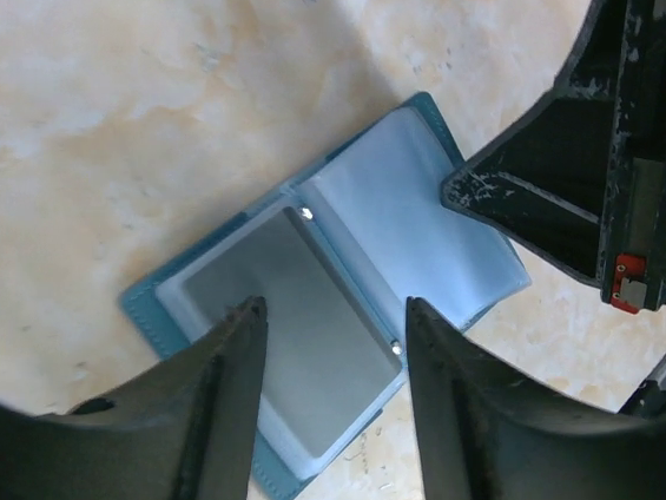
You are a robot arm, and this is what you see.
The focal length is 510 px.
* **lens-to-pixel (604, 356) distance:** 288 mm
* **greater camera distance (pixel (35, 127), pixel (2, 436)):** pixel (35, 127)
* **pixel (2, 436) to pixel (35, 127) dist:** 170 mm
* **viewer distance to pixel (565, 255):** 175 mm
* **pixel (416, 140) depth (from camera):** 222 mm
